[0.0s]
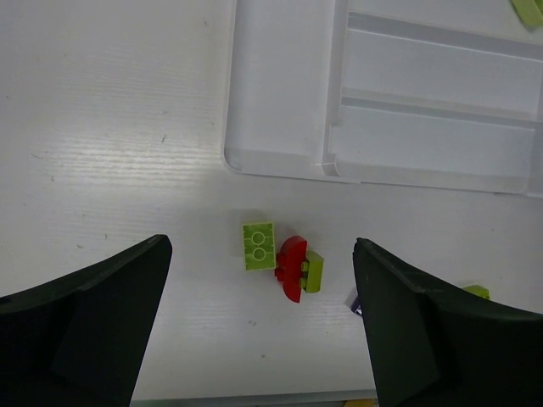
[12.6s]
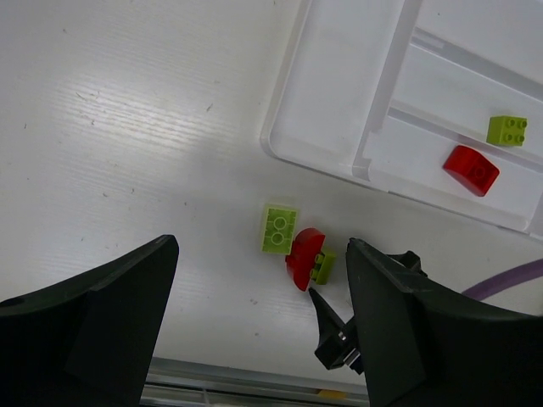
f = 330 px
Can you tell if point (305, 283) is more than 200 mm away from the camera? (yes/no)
yes
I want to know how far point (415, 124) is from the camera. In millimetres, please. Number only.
367
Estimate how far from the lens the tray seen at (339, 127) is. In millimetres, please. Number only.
355
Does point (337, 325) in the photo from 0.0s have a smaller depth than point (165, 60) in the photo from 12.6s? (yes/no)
no
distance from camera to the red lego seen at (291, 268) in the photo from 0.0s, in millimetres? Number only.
325
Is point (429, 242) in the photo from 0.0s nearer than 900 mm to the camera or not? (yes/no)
yes
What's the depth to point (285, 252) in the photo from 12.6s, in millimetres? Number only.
346
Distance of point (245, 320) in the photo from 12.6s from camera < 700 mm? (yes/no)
yes
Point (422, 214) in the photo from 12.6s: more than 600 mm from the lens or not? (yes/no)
no
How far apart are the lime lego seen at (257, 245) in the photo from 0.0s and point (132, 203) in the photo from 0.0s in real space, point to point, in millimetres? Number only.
129
